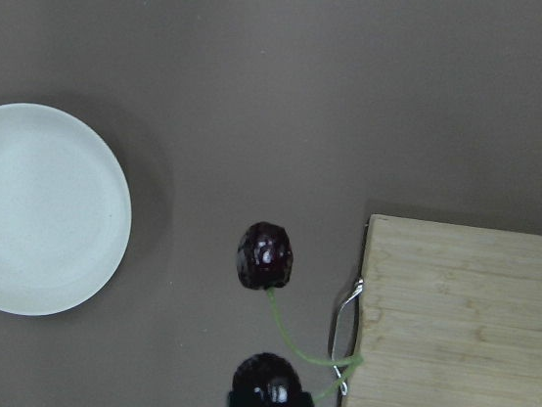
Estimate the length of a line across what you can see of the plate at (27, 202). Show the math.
Real span ≈ 19.8 cm
Opposite edges: (27, 104), (27, 314)
Span in pixels = 314 − 104 = 210 px
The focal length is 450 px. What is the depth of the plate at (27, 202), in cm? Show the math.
Depth = focal length × real span ÷ span in pixels = 450 × 19.8 ÷ 210 = 42.4 cm
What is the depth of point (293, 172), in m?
0.431
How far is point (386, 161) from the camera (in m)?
0.426
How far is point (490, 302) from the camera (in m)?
0.420
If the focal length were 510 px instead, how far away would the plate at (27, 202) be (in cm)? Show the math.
Depth = focal length × real span ÷ span in pixels = 510 × 19.8 ÷ 210 = 48.1 cm
